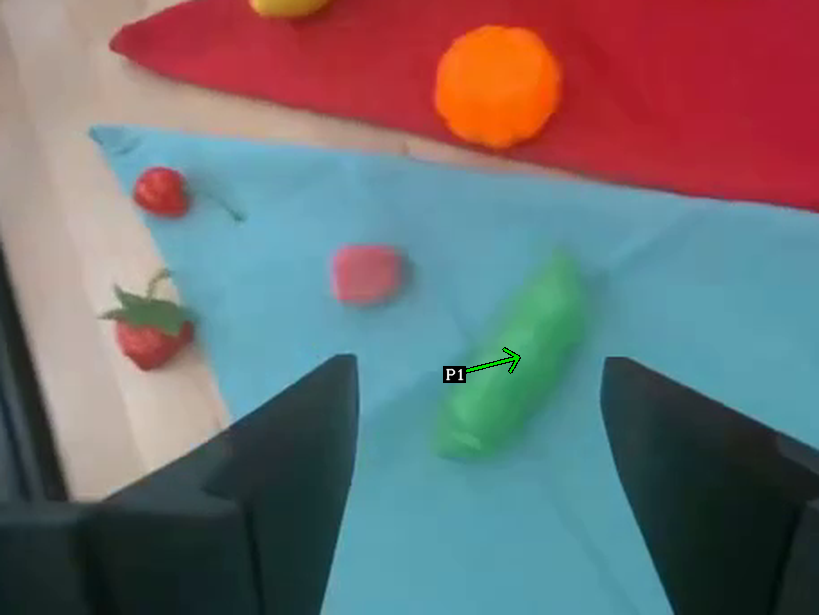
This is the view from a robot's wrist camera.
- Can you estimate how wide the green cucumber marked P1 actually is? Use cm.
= 3.4
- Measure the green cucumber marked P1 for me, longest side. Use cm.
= 9.0
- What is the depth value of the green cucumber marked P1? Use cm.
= 22.0
